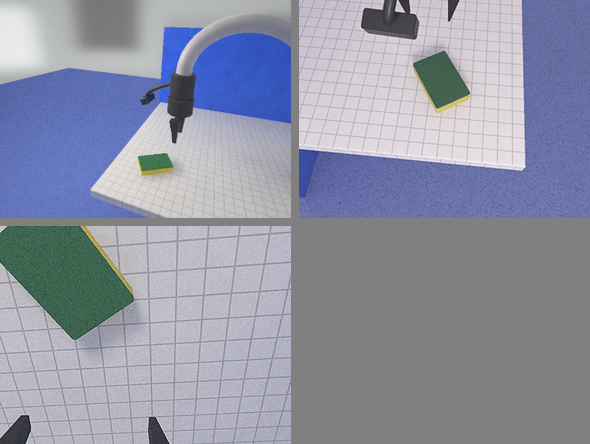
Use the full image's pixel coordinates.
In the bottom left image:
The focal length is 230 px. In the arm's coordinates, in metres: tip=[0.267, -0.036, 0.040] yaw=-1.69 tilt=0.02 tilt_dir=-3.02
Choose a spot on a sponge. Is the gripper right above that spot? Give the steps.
Sponge: pixel (61, 265)
Spot straight below the gripper: (104, 323)
Gap right in the picture ≈ -0.032 m
Gap up in the picture ≈ 0.070 m
Picture right, in the arm's axes = (cos(yaw), sin(yaw)) = (cos(-1.69), sin(-1.69)) = (-0.119, -0.993)
Picture up, in the arm's axes = (-sin(yaw), cos(yaw)) = (0.993, -0.119)
Move = gap right * picture right + gap up * picture up = -0.032 * (-0.119, -0.993) + 0.070 * (0.993, -0.119) = (0.073, 0.023) m
New position = tip + move = (0.267, -0.036) + (0.073, 0.023) = (0.340, -0.013) m
Distance to move = sqrt(0.073^2 + 0.023^2) = 0.077 m
Lined up (within 0.02 m)? 0.077 >= 0.02, so no
